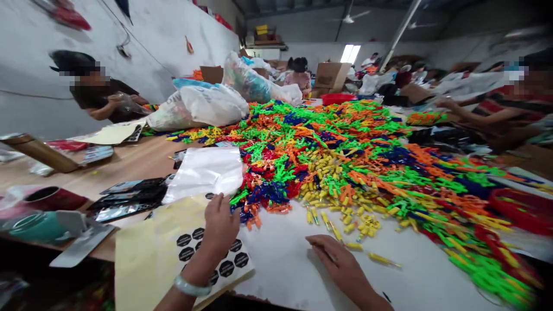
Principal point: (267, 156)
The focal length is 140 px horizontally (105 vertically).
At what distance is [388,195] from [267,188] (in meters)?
0.413

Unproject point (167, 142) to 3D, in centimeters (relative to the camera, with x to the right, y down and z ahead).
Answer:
(-62.4, -11.8, 85.5)

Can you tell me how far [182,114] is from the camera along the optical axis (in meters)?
0.904

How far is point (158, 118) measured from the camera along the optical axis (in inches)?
36.81

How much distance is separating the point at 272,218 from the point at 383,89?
393.9 cm

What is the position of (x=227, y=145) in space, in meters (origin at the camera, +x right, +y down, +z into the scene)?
(-0.220, -0.078, 0.753)

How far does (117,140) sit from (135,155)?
0.247 meters

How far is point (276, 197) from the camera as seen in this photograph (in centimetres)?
43.0

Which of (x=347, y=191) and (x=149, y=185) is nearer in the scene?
(x=347, y=191)

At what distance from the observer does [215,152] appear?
2.149ft

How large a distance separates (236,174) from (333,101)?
1.749 meters

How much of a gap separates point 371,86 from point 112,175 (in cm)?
483.3

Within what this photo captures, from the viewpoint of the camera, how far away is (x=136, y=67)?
77.72 inches

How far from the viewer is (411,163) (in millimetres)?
539

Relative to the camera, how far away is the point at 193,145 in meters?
0.818

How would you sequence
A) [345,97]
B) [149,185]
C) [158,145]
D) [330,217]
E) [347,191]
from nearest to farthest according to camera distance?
[330,217]
[347,191]
[149,185]
[158,145]
[345,97]

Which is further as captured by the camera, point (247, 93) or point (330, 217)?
point (247, 93)

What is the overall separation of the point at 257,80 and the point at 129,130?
1.197 m

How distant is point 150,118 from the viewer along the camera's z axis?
36.87 inches

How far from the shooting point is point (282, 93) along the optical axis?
1.448 metres

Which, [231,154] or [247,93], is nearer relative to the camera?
[231,154]

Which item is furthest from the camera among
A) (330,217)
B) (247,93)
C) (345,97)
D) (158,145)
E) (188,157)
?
(345,97)

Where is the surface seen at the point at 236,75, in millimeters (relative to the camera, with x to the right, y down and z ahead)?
(-272, -960, 1220)
